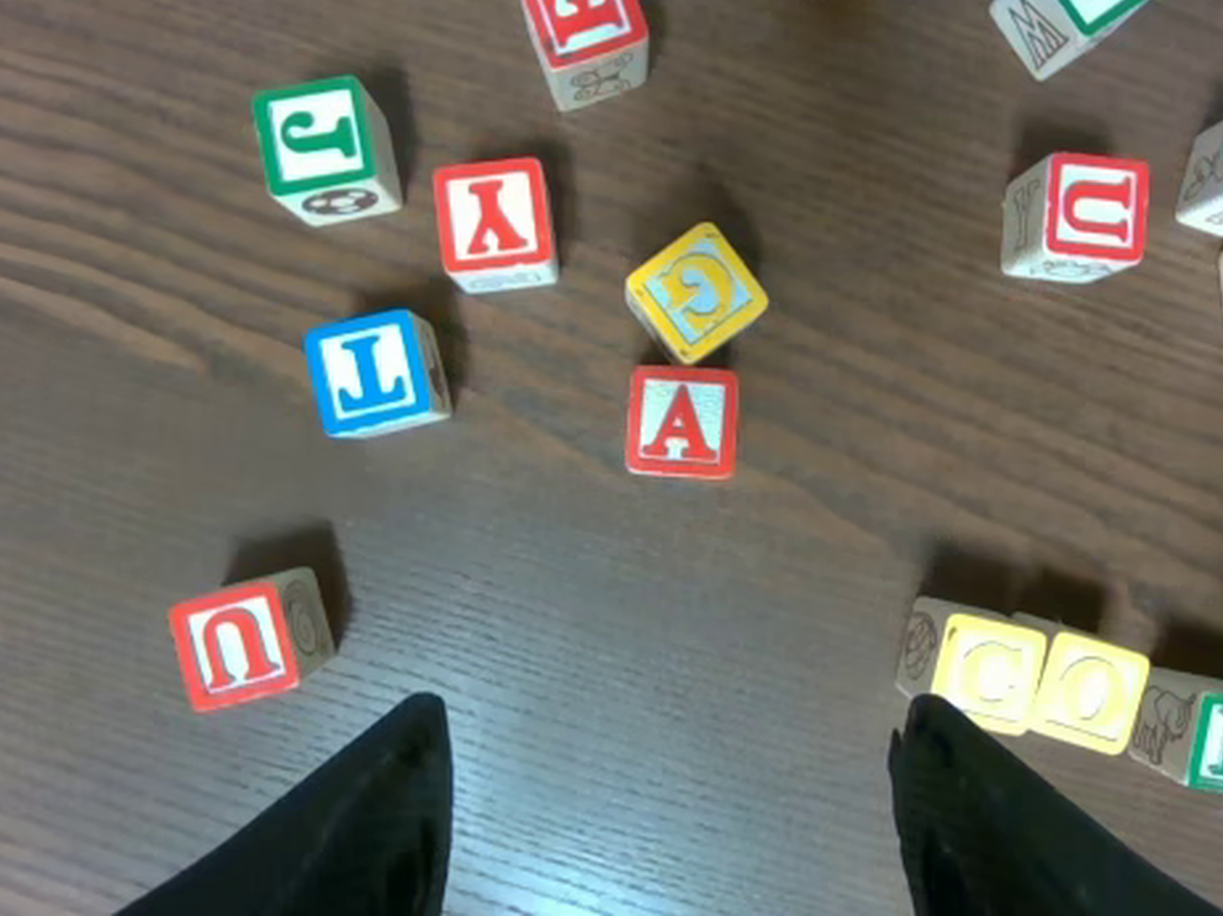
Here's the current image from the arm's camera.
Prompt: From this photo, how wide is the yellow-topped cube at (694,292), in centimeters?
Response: I'd estimate 3.2 centimeters.

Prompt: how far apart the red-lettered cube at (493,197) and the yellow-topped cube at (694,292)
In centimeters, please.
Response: Looks like 6.2 centimeters.

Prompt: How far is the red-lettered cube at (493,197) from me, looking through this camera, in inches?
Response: Approximately 9.4 inches.

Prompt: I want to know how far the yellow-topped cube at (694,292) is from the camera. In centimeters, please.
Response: The depth is 24.1 centimeters.

